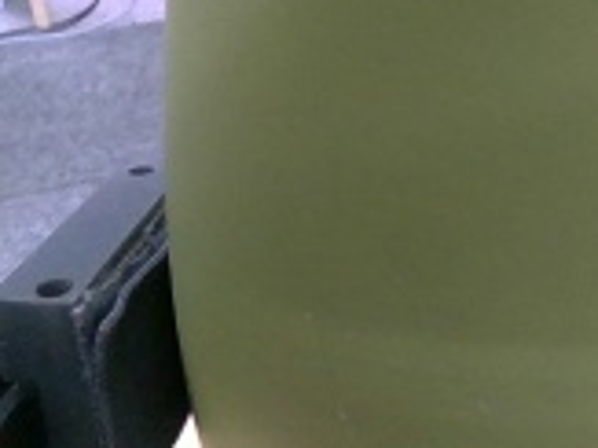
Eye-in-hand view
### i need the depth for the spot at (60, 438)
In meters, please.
0.079

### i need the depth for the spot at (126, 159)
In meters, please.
1.335

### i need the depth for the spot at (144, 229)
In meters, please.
0.087

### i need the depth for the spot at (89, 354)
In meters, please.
0.076

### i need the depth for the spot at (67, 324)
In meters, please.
0.074

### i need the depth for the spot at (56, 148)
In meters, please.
1.349

